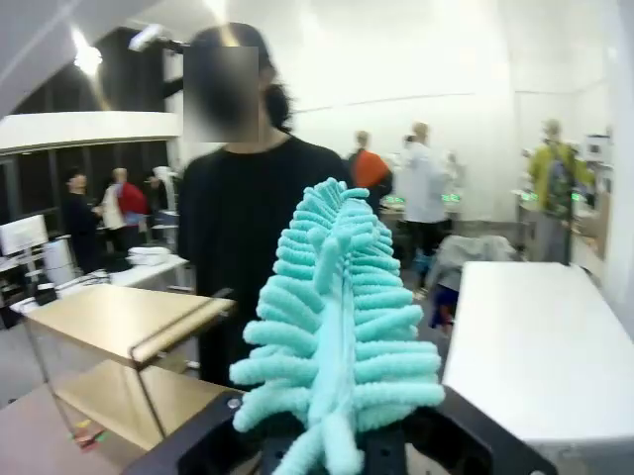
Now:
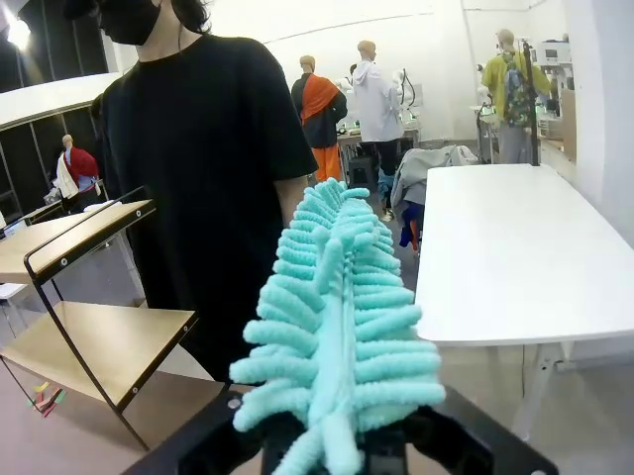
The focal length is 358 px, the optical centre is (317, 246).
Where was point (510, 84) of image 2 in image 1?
[553, 174]
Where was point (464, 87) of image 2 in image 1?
[508, 171]
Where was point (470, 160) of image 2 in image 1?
[506, 252]
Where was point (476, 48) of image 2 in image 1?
[523, 131]
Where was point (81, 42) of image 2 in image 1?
[144, 77]
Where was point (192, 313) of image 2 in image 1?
hidden
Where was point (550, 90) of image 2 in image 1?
[589, 182]
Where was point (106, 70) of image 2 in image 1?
[164, 110]
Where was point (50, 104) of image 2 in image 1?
[106, 132]
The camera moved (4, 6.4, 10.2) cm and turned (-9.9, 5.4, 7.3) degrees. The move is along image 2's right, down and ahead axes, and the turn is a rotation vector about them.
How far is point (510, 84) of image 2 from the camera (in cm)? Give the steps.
Match in image 1: (553, 174)
Lens distortion: too large to triangulate
Depth ~ 247.6 cm
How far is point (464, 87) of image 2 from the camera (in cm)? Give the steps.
Match in image 1: (508, 171)
Lens distortion: too large to triangulate
Depth ~ 503.2 cm
